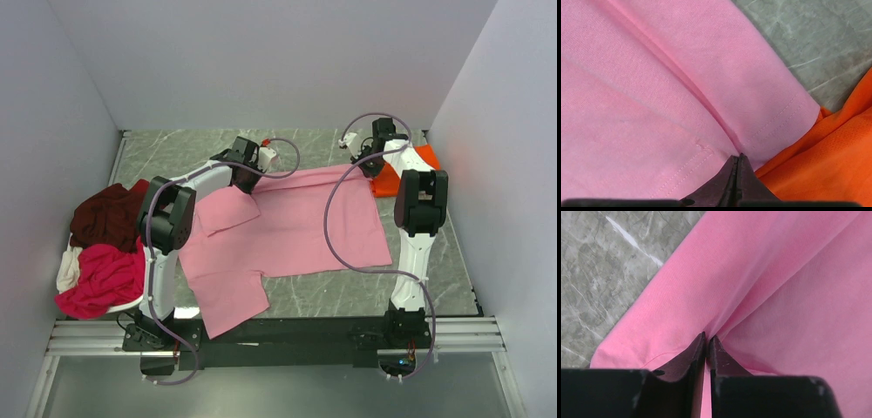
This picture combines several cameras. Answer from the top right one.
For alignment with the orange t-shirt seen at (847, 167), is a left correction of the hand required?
No
